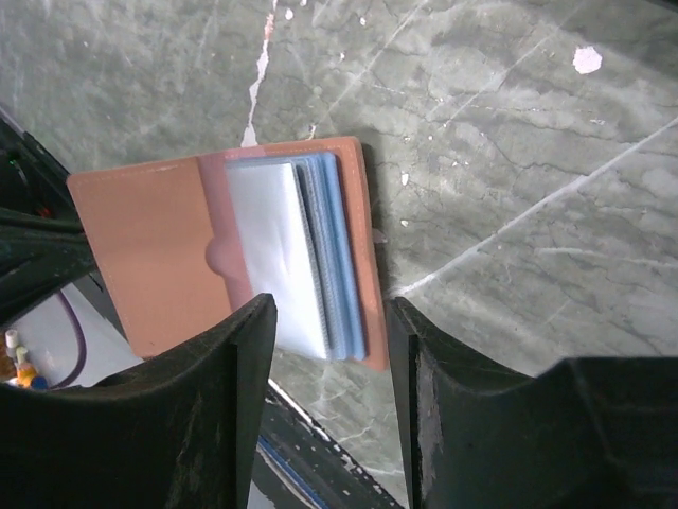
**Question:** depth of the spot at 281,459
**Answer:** About 28.7 centimetres

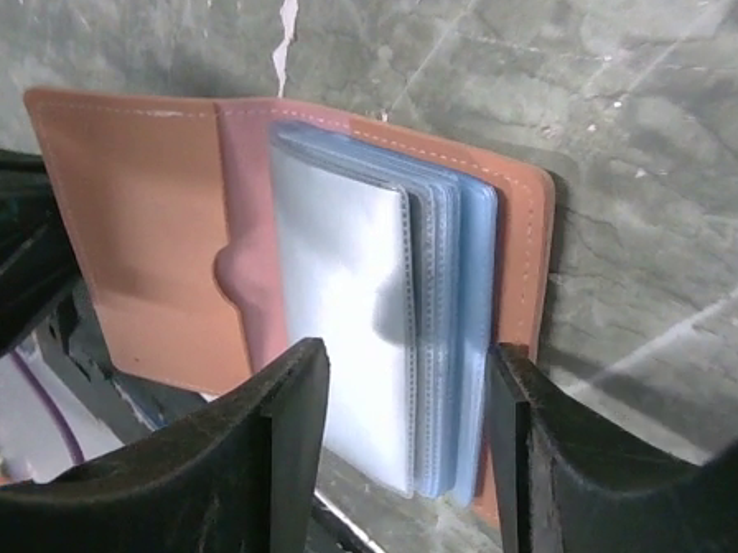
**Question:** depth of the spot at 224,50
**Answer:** About 19.0 centimetres

